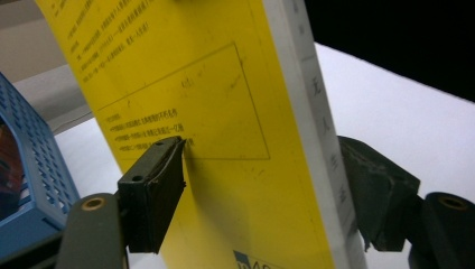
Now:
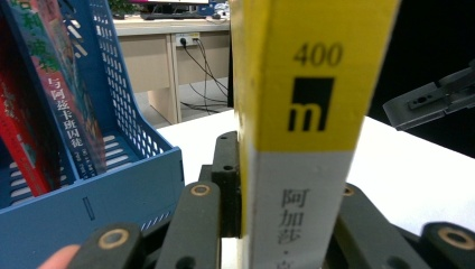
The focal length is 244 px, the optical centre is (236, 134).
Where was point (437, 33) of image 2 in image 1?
out of view
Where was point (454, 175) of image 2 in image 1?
[467, 144]
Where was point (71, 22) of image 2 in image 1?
out of view
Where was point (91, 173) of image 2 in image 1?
out of view
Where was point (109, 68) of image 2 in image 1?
out of view
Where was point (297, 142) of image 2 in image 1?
moved
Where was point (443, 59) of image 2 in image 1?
out of view
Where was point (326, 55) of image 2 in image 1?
moved
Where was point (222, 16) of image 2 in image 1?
out of view
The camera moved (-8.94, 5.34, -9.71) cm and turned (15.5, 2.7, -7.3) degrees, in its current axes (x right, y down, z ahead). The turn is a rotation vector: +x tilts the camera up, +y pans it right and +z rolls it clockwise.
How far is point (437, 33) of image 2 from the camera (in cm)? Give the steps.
In image 1: out of view, so can't triangulate
Estimated depth ≈ 86.5 cm
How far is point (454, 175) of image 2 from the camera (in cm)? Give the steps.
In image 1: (467, 144)
Lens distortion: small
Without the rotation = (467, 144) rotated by (-15.5, -2.7, 7.3) degrees = (453, 240)
Parallax in y = 240 - 175 = 65 px
Pixels from centre = 240 - 134 = 106 px
Depth = (focal length * move down - pixels from centre * move ahead) / parallax = (244 * 5.34 - 106 * (-9.71)) / 65 = (1302.96 - (-1029.26)) / 65 = 2332.22 / 65 = 35.9 cm
